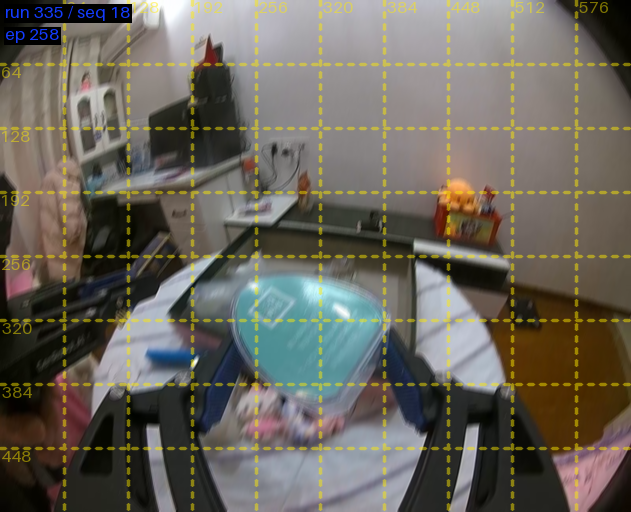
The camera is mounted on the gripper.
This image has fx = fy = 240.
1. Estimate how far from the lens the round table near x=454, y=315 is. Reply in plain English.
Somewhere near 29 cm.
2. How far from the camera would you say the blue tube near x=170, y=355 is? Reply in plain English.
I'd estimate 25 cm.
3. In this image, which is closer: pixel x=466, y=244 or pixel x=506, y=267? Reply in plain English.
Pixel x=506, y=267 is closer to the camera.
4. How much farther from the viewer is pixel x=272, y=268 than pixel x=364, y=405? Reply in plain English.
Pixel x=272, y=268 is 19 cm farther back.
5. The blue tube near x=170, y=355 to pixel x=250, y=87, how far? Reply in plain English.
My estimate is 146 cm.
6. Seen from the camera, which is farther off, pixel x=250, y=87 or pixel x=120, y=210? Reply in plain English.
That would be pixel x=120, y=210.
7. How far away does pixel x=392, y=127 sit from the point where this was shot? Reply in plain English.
Close to 103 cm.
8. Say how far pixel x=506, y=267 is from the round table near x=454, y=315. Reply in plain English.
88 cm
